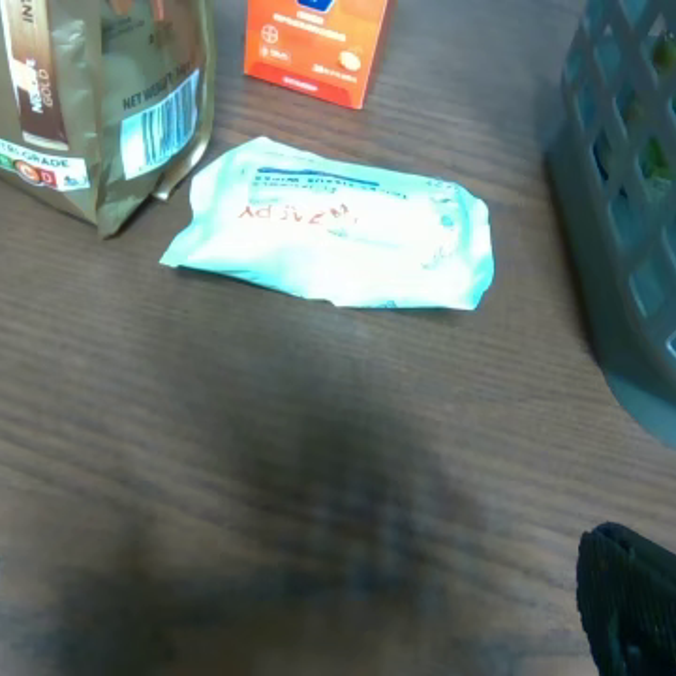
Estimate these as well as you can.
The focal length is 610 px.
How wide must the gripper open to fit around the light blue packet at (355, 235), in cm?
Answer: 5.8 centimeters
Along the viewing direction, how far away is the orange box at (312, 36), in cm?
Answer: 30.1 centimeters
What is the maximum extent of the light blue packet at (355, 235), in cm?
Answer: 12.8 centimeters
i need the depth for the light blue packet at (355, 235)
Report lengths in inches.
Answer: 9.2 inches
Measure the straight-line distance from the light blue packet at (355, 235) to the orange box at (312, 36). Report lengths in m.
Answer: 0.130 meters
